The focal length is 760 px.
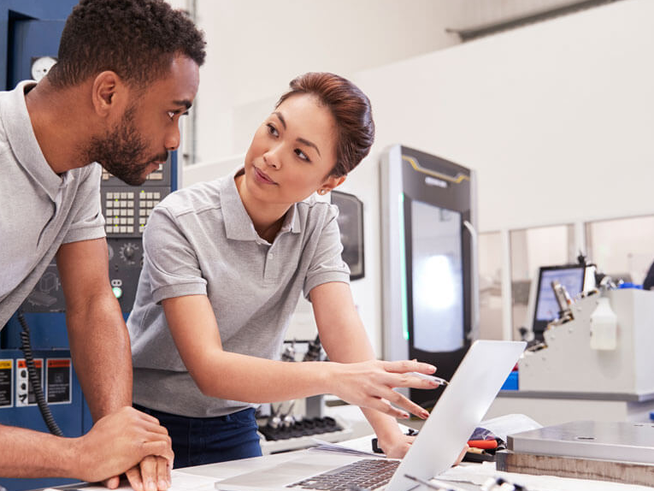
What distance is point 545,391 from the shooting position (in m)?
2.95

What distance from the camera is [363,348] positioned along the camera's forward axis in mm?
1545

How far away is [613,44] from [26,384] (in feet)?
18.3

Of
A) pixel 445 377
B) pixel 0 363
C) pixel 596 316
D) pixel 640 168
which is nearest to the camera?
pixel 0 363

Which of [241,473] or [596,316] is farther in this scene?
[596,316]

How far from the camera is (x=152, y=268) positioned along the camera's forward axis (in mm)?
1427

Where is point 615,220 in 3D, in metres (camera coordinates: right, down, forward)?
(2.25, -0.20, 6.06)

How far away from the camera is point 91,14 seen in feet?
4.03

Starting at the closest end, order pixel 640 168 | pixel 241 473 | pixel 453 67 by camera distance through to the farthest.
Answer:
pixel 241 473 → pixel 640 168 → pixel 453 67

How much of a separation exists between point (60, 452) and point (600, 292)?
2203 millimetres

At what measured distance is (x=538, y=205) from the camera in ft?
21.0

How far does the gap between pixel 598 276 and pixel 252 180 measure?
1802mm

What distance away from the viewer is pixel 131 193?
6.65 feet

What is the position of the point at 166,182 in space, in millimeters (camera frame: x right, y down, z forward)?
(-439, -172, 2056)

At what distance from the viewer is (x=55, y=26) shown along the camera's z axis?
6.39ft

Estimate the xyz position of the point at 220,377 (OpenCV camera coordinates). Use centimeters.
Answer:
(-19, 23, 131)

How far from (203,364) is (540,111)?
5672 mm

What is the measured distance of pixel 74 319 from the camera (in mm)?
1414

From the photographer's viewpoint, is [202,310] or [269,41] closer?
[202,310]

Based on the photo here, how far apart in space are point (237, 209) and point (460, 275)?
7.33 ft

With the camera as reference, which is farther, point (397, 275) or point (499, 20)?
point (499, 20)

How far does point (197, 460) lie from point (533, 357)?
1.80 meters

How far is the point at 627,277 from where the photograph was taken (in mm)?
6068
